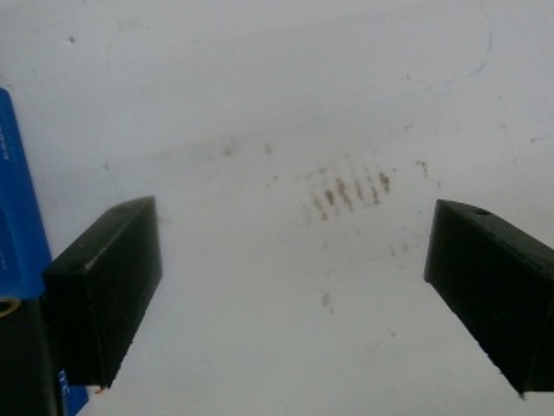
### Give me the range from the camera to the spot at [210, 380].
28.6 centimeters or so.

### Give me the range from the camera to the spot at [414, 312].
30.1 centimeters or so.

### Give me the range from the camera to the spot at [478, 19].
30.6 centimeters or so.

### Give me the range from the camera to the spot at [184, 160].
28.5 centimeters or so.

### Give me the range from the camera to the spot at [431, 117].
30.3 centimeters or so.

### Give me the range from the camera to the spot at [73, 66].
27.7 centimeters or so.

